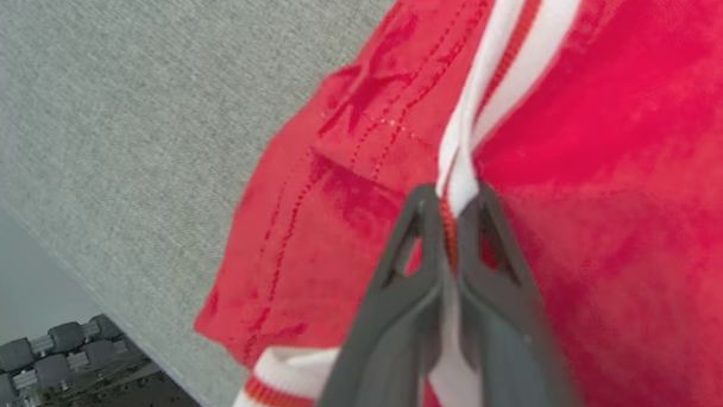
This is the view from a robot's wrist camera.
Which is closer to where the photo was taken from, the spot at column 615, row 145 or the spot at column 74, row 339? the spot at column 615, row 145
how far is the spot at column 35, row 192 from the spot at column 190, row 92 in real life about 8.2 centimetres
Need to know the nearer one: the spot at column 35, row 192 or the spot at column 282, row 250. the spot at column 282, row 250
Which one is farther, camera-wise: the spot at column 665, row 135 or the spot at column 190, row 92? the spot at column 190, row 92
Compute the depth of the spot at column 114, row 67 in camera coordinates. about 19.1 centimetres
